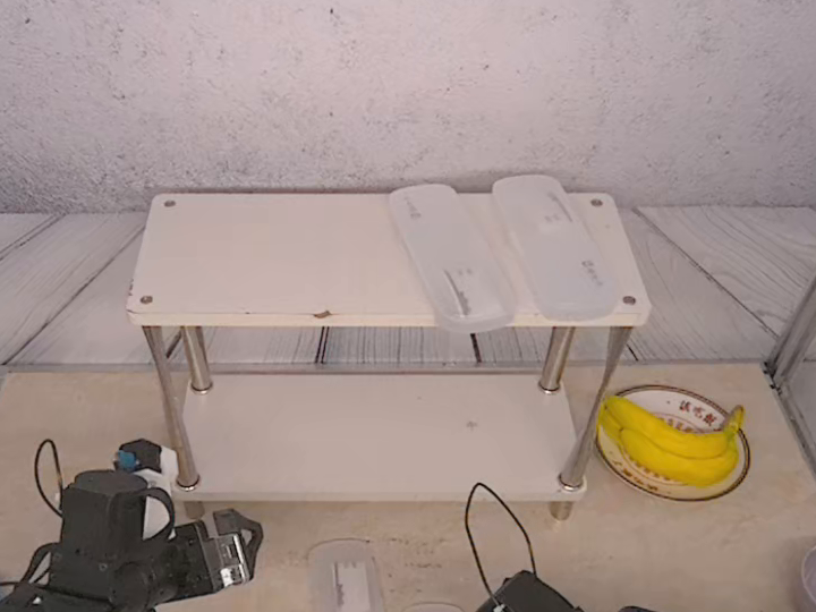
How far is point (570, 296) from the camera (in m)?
0.814
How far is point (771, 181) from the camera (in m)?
1.054
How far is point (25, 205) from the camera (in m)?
1.073
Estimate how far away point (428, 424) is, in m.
1.091
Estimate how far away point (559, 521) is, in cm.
106.9
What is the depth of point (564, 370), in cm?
109.6
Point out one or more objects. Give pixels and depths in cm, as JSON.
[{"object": "patterned round plate", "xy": [682, 409], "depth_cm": 117.2}, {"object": "yellow banana bunch", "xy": [672, 452], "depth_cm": 106.2}]
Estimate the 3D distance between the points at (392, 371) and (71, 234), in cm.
48.2
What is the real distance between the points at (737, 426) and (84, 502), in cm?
85.3
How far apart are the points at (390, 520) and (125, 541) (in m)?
0.477
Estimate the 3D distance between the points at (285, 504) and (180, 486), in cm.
13.9
